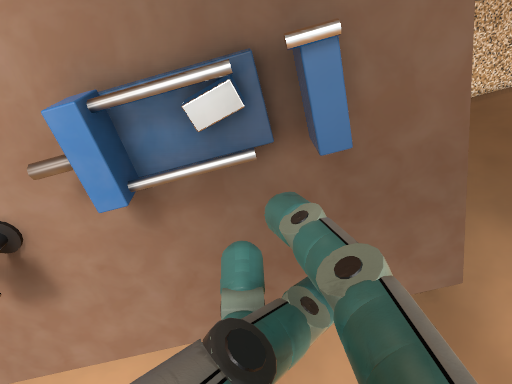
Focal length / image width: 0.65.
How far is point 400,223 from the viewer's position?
0.425m

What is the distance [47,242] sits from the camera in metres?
0.413

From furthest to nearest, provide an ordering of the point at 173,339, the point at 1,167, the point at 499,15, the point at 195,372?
the point at 499,15, the point at 173,339, the point at 1,167, the point at 195,372

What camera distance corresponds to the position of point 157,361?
561mm

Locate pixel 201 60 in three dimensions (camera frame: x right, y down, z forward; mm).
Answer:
(-52, -125, 324)

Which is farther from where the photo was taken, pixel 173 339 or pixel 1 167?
pixel 173 339

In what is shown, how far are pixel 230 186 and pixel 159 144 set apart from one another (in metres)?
0.093

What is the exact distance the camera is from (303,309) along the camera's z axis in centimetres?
10.2

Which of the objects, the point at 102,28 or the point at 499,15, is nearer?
the point at 102,28

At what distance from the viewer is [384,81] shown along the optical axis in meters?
0.341

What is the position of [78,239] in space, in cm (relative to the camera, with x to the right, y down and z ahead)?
(-21.6, 5.8, 41.3)

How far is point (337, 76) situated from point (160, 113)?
16.6 centimetres

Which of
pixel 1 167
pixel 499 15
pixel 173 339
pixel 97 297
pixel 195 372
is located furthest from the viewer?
pixel 499 15

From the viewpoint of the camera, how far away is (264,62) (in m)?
0.327

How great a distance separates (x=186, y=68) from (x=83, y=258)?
0.905ft

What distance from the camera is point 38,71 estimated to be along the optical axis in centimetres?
32.1

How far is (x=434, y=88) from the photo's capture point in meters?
0.347

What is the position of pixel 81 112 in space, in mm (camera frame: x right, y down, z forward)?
(-140, -64, 273)

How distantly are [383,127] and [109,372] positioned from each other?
569mm

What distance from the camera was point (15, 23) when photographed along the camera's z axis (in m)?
0.302

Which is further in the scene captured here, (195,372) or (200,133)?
(200,133)

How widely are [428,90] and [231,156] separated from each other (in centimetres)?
21.5

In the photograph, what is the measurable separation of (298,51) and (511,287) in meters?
0.497
